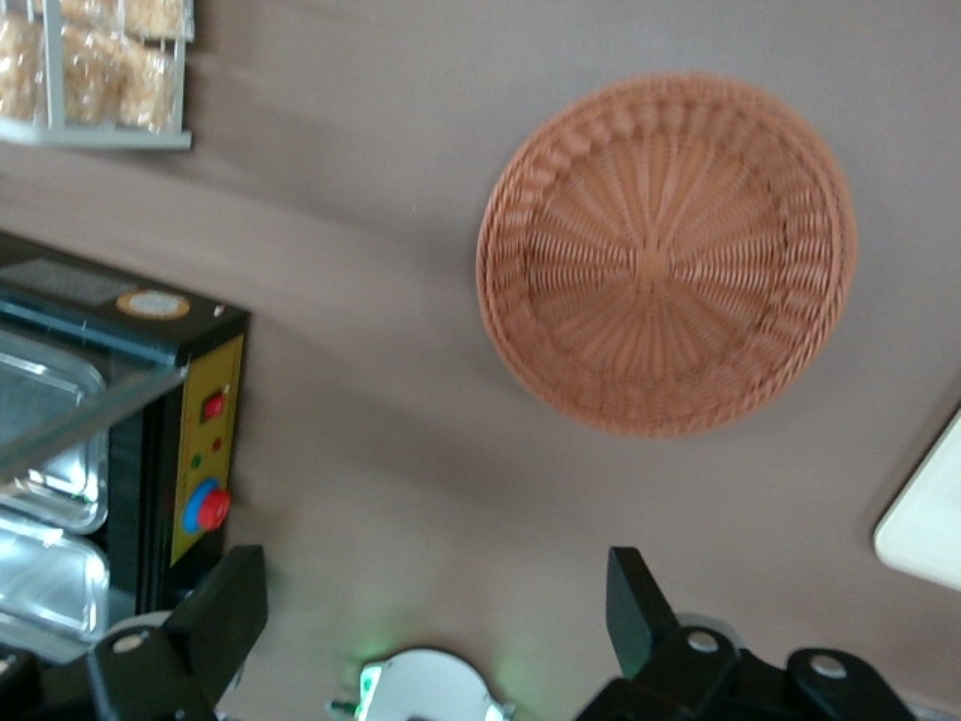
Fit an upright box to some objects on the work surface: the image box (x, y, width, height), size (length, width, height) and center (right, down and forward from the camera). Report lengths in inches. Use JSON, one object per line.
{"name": "round wicker basket", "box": [476, 75, 380, 362], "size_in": [11.1, 11.1, 2.3], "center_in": [5.7, -3.1, 19.4]}

